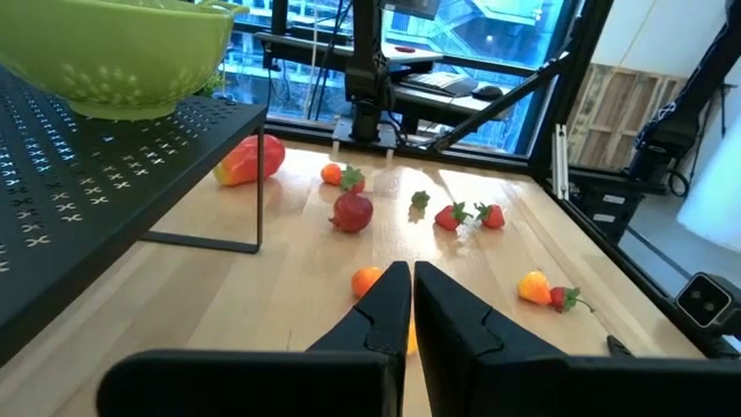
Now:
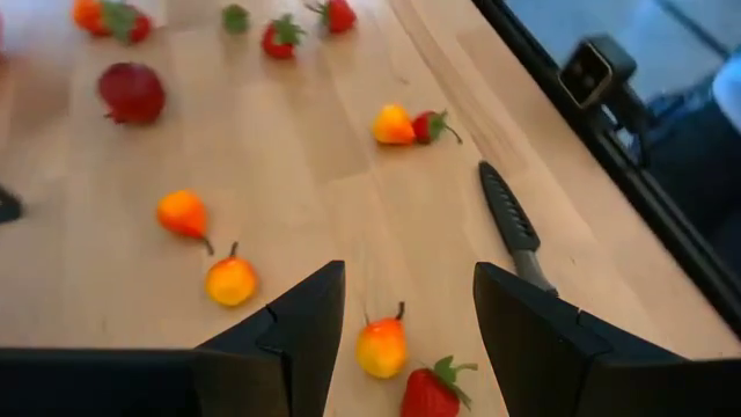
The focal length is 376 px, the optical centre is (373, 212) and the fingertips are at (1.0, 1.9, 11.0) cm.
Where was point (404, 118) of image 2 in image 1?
[545, 283]
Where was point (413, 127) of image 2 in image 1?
[550, 294]
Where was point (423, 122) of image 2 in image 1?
[559, 291]
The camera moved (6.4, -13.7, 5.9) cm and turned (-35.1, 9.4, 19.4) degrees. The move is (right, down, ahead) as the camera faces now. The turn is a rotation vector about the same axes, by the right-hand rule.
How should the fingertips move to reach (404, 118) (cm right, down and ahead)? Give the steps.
Match in image 1: (545, 283)
Lens distortion: small
With the camera's turn undone = (545, 283) rotated by (35.1, -9.4, -19.4) degrees = (463, -9)
Parallax in y = -9 - 118 = -127 px
Pixels from centre = -9 - 212 = -221 px
Depth = (focal length * move down - pixels from centre * move ahead) / parallax = (376 * (-13.7) - (-221) * 5.9) / (-127) = (-5151.2 - (-1303.9)) / (-127) = -3847.3 / (-127) = 30.3 cm
Right of the camera = (x - centre x) * depth / focal length = (404 - 373) * 30.3 / 376 = 2.5 cm
Down from the camera = (y - centre y) * depth / focal length = (118 - 212) * 30.3 / 376 = -7.6 cm
From the fingertips = (right, down, depth) - fingertips = (2.5, -7.6, 30.3) - (1.0, 1.9, 11.0) = (1.5, -9.5, 19.3) cm
Between the fingers? no
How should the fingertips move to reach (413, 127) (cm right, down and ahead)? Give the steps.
Match in image 1: (550, 294)
Lens distortion: small
With the camera's turn undone = (550, 294) rotated by (35.1, -9.4, -19.4) degrees = (470, 2)
Parallax in y = 2 - 127 = -125 px
Pixels from centre = 2 - 212 = -210 px
Depth = (focal length * move down - pixels from centre * move ahead) / parallax = (376 * (-13.7) - (-210) * 5.9) / (-125) = (-5151.2 - (-1239)) / (-125) = -3912.2 / (-125) = 31.3 cm
Right of the camera = (x - centre x) * depth / focal length = (413 - 373) * 31.3 / 376 = 3.3 cm
Down from the camera = (y - centre y) * depth / focal length = (127 - 212) * 31.3 / 376 = -7.1 cm
From the fingertips = (right, down, depth) - fingertips = (3.3, -7.1, 31.3) - (1.0, 1.9, 11.0) = (2.3, -9.0, 20.3) cm
Between the fingers? no
